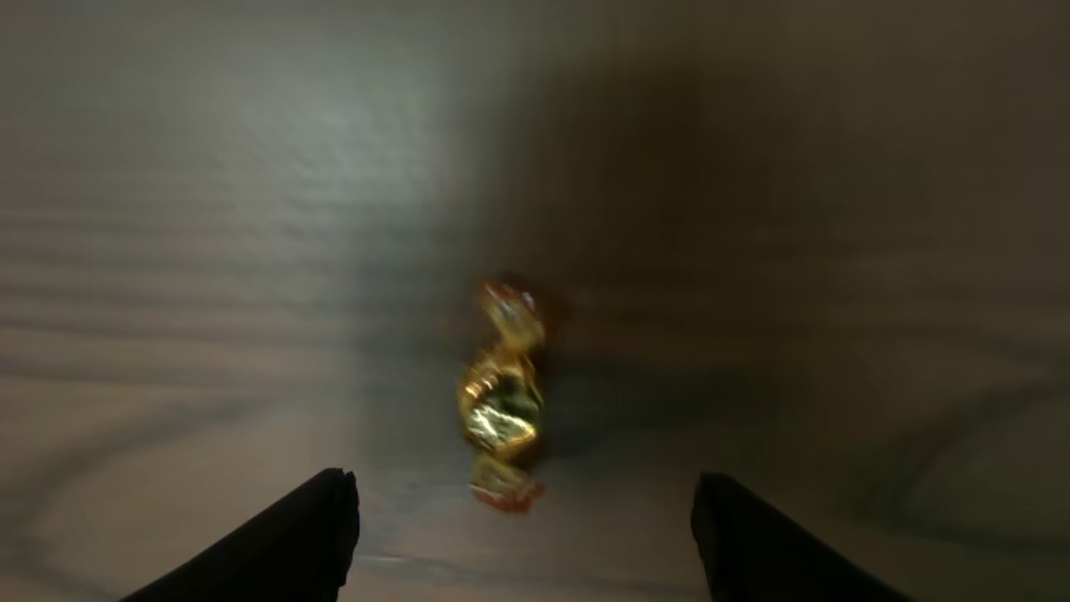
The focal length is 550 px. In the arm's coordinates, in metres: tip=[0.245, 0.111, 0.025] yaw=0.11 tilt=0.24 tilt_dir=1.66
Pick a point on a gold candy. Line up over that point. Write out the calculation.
Gold candy: at (502, 398)
Spot straight below the gripper: (534, 402)
Error right in the picture ≈ -0.007 m
Error up in the picture ≈ 0.001 m
Picture right, in the arm's axes = (cos(yaw), sin(yaw)) = (cos(0.11), sin(0.11)) = (0.994, 0.110)
Picture up, in the arm's axes = (-sin(yaw), cos(yaw)) = (-0.110, 0.994)
Move = error right × picture right + error up × picture up = -0.007 × (0.994, 0.110) + 0.001 × (-0.110, 0.994) = (-0.007, 0.000) m
Goal = tip + move = (0.245, 0.111) + (-0.007, 0.000) = (0.238, 0.111) m
Length of the move = √((-0.007)² + 0.000²) = 0.007 m
Lined up before moving (within 0.02 m)? 0.007 < 0.02, so yes
